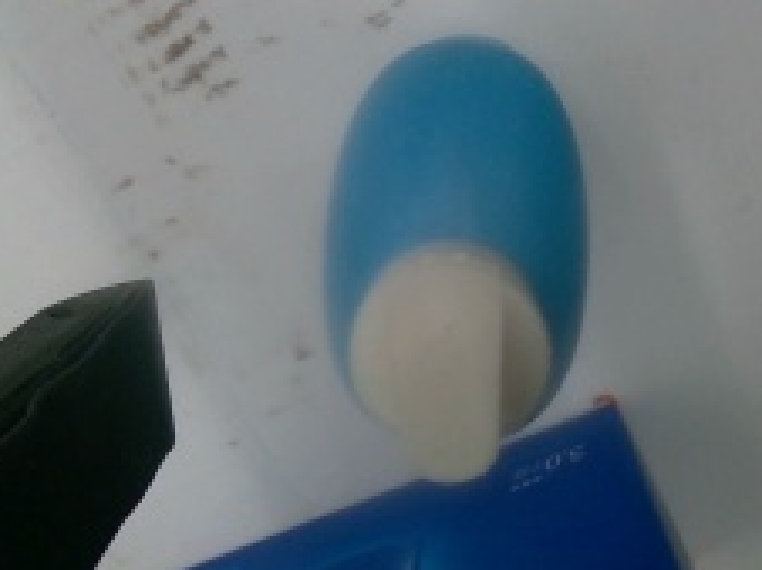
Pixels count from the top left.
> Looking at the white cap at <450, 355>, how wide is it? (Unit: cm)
The span of the white cap at <450, 355> from edge to edge is 3.1 cm.
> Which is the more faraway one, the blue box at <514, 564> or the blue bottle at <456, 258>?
Between the blue box at <514, 564> and the blue bottle at <456, 258>, the more distant from the lens is the blue box.
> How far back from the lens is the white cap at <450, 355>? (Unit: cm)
Seen from the camera, the white cap at <450, 355> lies at a depth of 11.1 cm.
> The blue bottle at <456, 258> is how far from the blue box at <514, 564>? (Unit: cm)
The distance from the blue box at <514, 564> to the blue bottle at <456, 258> is 17.8 cm.
